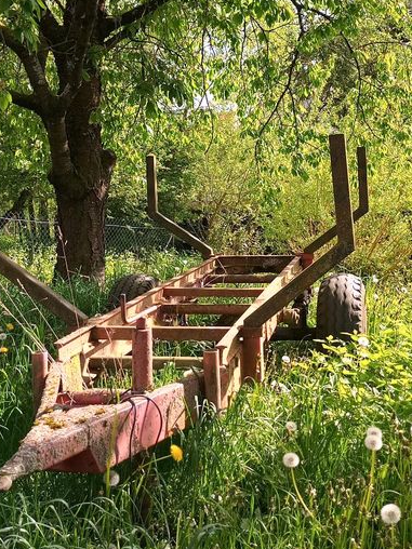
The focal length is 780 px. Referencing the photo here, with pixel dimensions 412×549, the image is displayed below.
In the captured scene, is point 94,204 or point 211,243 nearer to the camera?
point 94,204

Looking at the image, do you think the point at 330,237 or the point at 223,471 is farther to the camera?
the point at 330,237

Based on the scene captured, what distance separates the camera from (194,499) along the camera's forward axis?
3.13 meters

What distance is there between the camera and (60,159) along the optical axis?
292 inches

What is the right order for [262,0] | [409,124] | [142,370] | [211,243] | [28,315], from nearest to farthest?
1. [142,370]
2. [28,315]
3. [262,0]
4. [409,124]
5. [211,243]

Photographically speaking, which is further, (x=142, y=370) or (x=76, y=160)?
(x=76, y=160)

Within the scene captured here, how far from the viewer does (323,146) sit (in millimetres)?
8647

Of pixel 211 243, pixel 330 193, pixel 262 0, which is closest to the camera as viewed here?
pixel 262 0

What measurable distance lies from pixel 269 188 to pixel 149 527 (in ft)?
21.1

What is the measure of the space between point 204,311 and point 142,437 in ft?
7.26

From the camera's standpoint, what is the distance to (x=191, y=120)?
8496 millimetres

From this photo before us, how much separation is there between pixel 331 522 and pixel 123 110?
5.48 meters

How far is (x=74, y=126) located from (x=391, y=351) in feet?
15.8

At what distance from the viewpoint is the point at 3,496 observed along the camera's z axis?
3.21 meters

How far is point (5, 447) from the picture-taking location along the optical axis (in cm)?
389

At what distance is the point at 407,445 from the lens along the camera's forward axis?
2495 mm

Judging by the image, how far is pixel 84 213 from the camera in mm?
7901

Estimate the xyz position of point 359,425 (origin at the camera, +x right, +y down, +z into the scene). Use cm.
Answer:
(70, 69, 358)

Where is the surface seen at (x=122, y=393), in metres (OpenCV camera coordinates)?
(-0.34, 0.49, 3.29)

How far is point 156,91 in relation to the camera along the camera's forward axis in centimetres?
629

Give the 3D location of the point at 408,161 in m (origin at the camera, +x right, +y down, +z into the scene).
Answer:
(2.72, -1.52, 10.28)

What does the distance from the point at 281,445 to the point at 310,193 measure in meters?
7.83

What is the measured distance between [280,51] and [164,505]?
7.61 m
